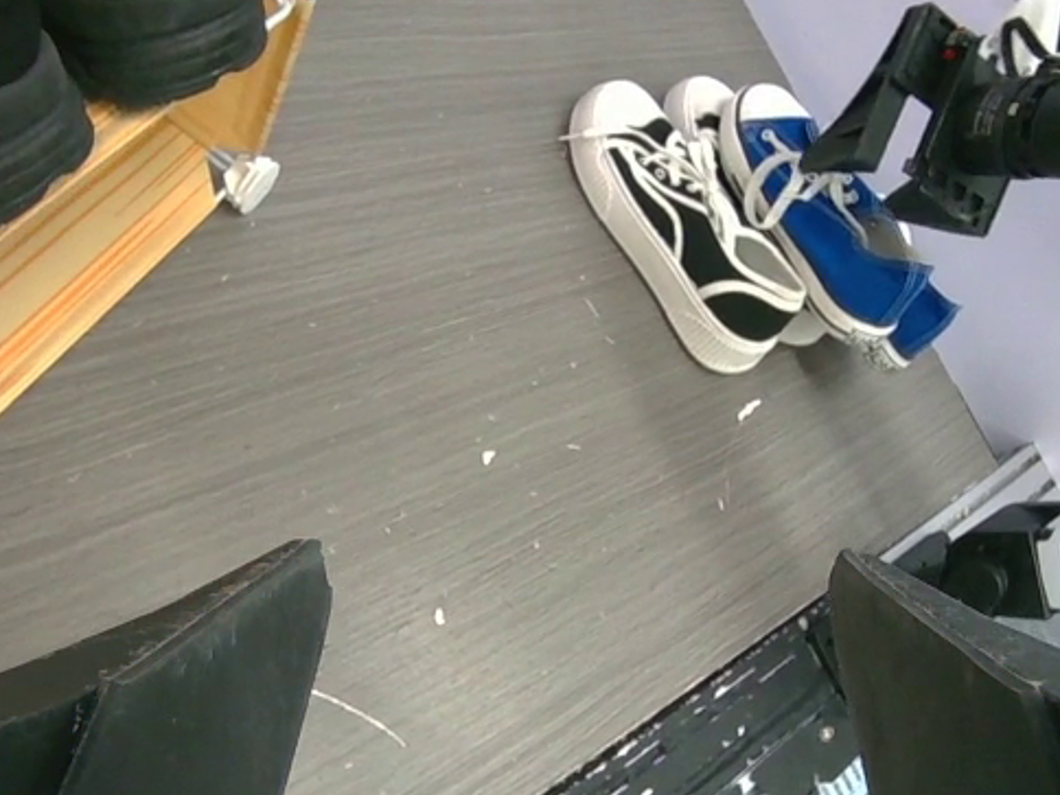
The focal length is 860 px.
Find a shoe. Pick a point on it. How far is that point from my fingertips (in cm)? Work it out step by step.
Where the fingertips would meet: at (575, 559), depth ≈ 14.9 cm
Shoe: at (717, 277), depth ≈ 62.2 cm
Forward = object depth - fingertip depth = 62.2 - 14.9 = 47.3 cm
Right of the fingertips ≈ 9.5 cm
Down from the fingertips ≈ -15.1 cm
Straight-line distance = √(forward² + right² + down²) = √(47.3² + 9.5² + (-15.1)²) = 50.6 cm
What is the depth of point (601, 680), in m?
0.528
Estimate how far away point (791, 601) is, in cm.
63.2
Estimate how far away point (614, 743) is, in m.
0.523
